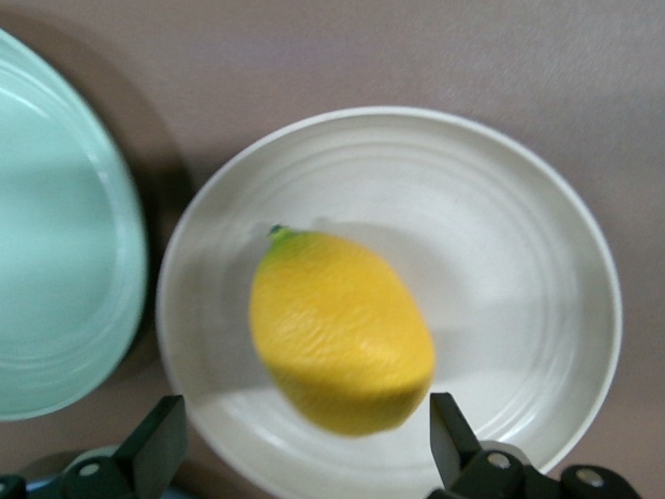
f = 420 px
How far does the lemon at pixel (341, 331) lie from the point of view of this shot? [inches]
6 inches.
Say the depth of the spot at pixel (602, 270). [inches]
7 inches.
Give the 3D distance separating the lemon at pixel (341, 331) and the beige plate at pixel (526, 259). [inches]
4 inches.
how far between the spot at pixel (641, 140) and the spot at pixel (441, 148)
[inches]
3 inches.
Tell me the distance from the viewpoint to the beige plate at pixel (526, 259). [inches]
7 inches.
